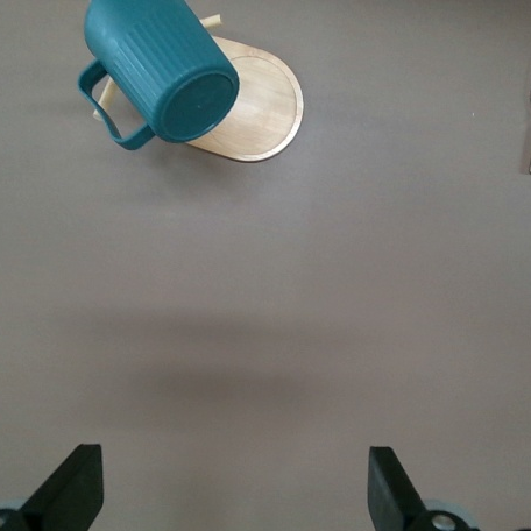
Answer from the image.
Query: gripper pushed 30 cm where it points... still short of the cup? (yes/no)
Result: no
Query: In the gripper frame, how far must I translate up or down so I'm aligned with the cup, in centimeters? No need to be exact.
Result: up by 21
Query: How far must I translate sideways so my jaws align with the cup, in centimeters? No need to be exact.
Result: left by 6
